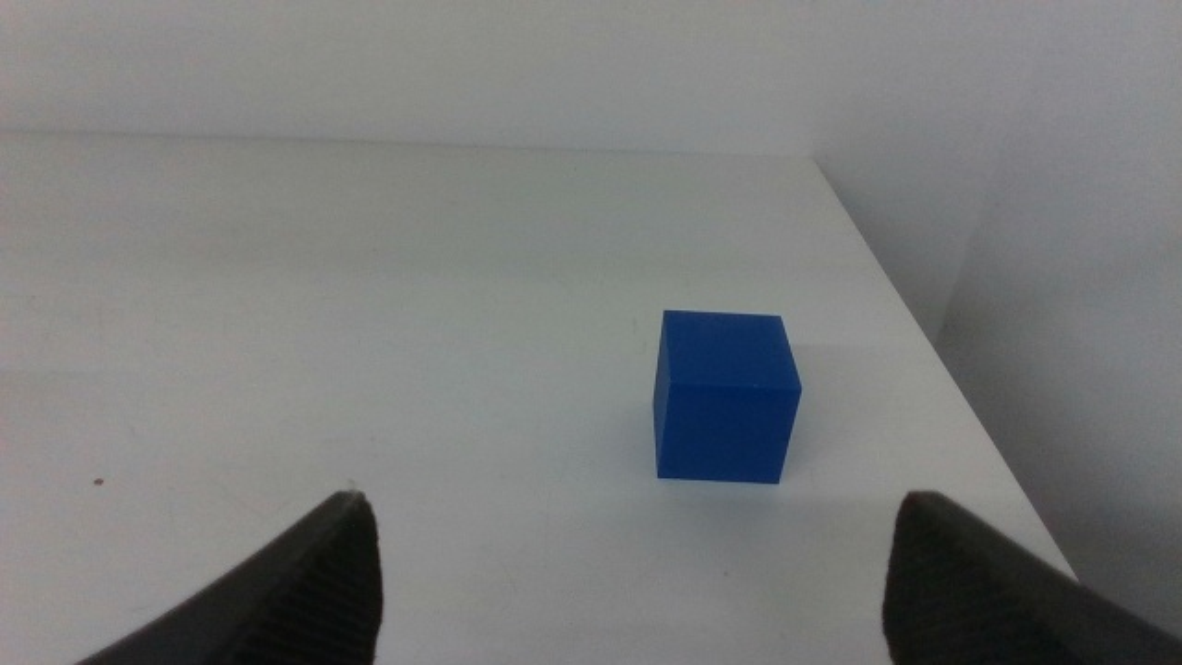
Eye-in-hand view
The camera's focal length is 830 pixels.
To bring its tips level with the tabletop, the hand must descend 139 mm.
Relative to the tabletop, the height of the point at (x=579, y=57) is 66 mm.
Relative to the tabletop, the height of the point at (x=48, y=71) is 43 mm.
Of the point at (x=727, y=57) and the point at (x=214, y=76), the point at (x=727, y=57) is higher.
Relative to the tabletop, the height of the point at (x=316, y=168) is 0 mm.
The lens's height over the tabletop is 232 mm.
